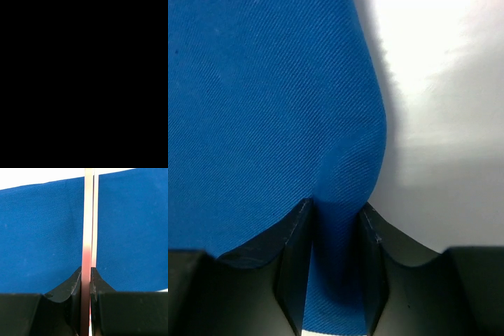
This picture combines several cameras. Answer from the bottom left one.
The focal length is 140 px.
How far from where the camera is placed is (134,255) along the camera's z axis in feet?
0.912

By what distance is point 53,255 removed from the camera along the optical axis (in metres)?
0.245

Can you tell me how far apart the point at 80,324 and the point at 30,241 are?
177mm

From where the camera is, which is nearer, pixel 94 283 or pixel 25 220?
pixel 94 283

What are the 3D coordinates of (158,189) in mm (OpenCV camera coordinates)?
(167, -139, 301)

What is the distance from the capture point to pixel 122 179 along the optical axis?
0.928 ft

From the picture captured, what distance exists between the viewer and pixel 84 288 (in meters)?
0.105

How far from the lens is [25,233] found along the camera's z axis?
23.9 centimetres

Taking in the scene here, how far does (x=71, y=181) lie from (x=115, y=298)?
26.5 cm

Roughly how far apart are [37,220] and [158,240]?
0.812ft

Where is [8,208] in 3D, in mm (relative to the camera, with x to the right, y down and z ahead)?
(-125, -71, 239)

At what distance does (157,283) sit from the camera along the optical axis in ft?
0.940

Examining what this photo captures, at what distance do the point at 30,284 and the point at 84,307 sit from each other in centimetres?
15.2

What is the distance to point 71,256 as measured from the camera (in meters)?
0.253

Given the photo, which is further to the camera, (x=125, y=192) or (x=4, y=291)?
(x=125, y=192)

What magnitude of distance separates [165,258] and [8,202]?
12.76 inches

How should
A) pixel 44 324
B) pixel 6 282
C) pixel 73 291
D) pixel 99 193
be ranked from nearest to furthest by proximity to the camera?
pixel 44 324, pixel 73 291, pixel 6 282, pixel 99 193

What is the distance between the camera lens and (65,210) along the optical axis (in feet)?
0.837

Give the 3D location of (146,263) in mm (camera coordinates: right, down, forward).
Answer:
(130, 23, 282)

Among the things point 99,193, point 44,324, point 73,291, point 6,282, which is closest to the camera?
point 44,324

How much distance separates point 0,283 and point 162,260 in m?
0.309

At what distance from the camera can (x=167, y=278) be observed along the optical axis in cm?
29.4

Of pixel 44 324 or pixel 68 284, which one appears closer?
pixel 44 324
